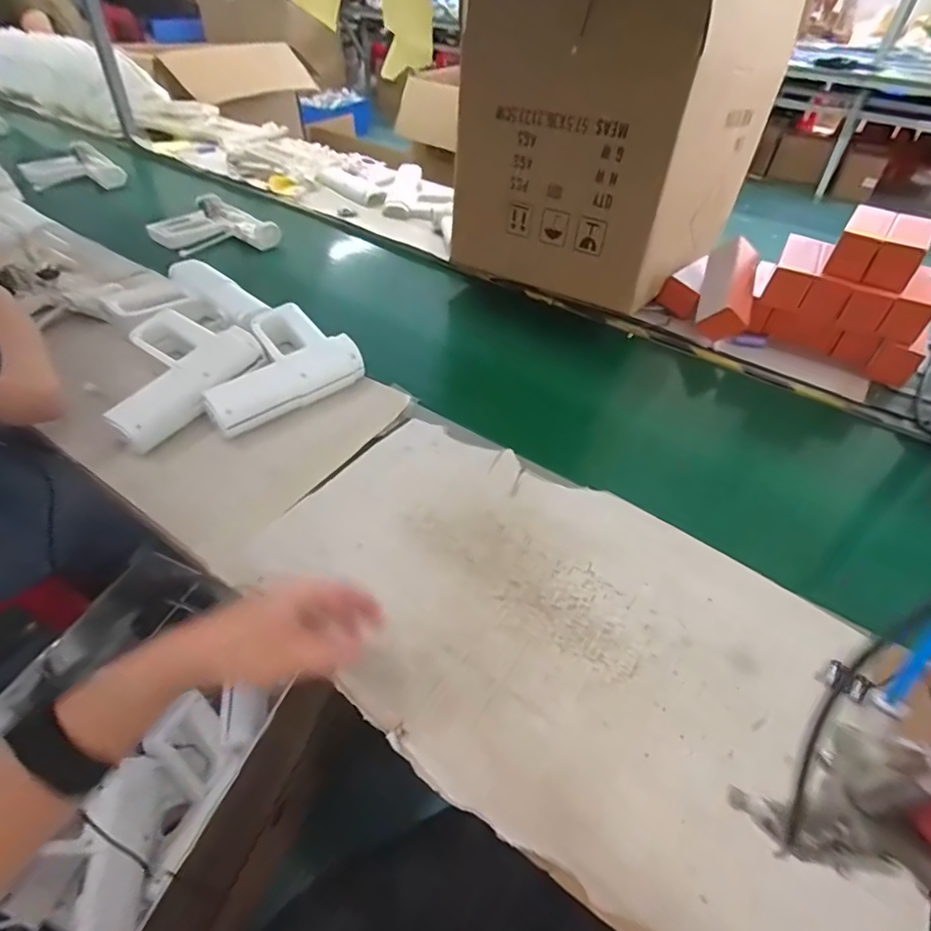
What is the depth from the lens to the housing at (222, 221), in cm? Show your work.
Edges: (146, 232), (277, 225)
Actual size parallel to the image plane ≈ 27.4 cm
Size in pixels = √((277 − 146)² + (232 − 225)²) = 131 px
Focal length ≈ 540 px
Depth = focal length × actual size ÷ size in pixels = 540 × 27.4 ÷ 131 = 112.9 cm
